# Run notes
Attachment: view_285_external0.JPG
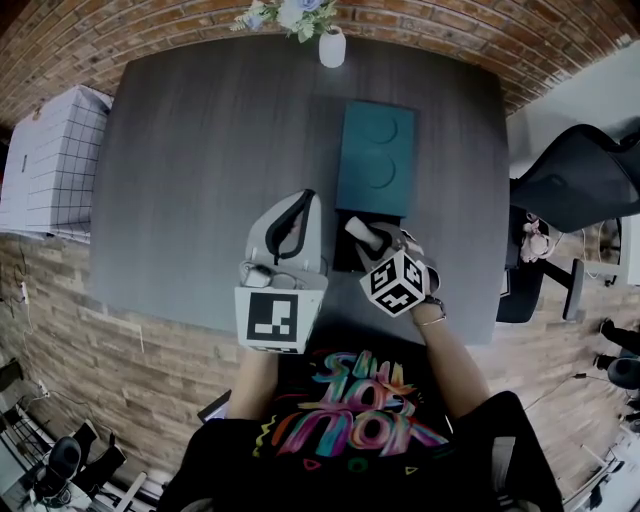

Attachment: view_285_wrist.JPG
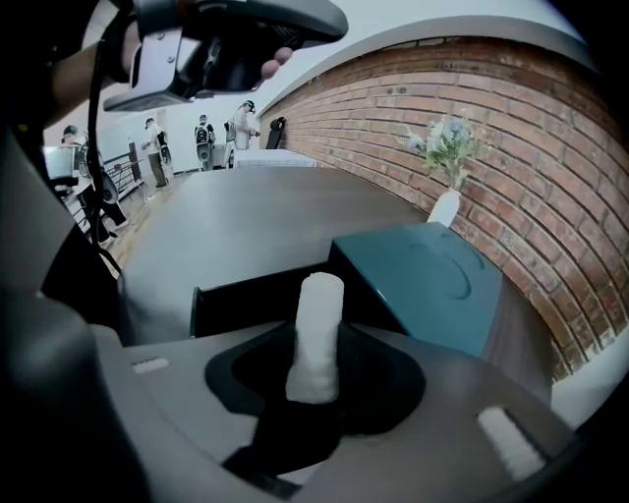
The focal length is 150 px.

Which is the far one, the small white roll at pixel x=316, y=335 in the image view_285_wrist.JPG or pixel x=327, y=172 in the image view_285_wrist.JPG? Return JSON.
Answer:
{"estimate": "pixel x=327, y=172 in the image view_285_wrist.JPG"}
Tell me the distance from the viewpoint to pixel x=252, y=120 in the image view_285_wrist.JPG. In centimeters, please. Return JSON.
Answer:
{"estimate_cm": 269.2}
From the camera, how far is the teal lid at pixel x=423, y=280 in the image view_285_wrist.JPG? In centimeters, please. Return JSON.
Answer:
{"estimate_cm": 11.2}
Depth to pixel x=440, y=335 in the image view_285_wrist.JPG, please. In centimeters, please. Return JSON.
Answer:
{"estimate_cm": 7.5}
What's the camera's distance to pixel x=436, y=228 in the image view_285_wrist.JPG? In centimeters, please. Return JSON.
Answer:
{"estimate_cm": 20.2}
